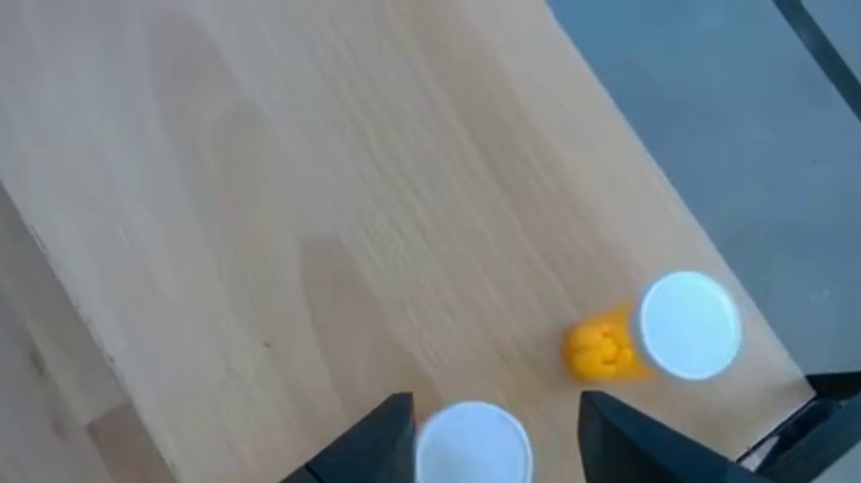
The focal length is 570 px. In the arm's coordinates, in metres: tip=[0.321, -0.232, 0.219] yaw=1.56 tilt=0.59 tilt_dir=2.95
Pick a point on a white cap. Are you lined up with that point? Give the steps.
White cap: pixel (473, 457)
Where the gripper would land: (490, 418)
Error right in the image ~ -0.004 m
Error up in the image ~ -0.008 m
Image right, in the arm's axes = (cos(yaw), sin(yaw)) = (cos(1.56), sin(1.56)) = (0.011, 1.000)
Image up, in the arm's axes = (-sin(yaw), cos(yaw)) = (-1.000, 0.011)
Move = error right * image right + error up * image up = -0.004 * (0.011, 1.000) + (-0.008) * (-1.000, 0.011) = (0.008, -0.004) m
Goal = tip + move = (0.321, -0.232) + (0.008, -0.004) = (0.329, -0.236) m
Length of the move = sqrt(0.008**2 + (-0.004)**2) = 0.009 m
Lined up (within 0.02 m)? 0.009 < 0.02, so yes
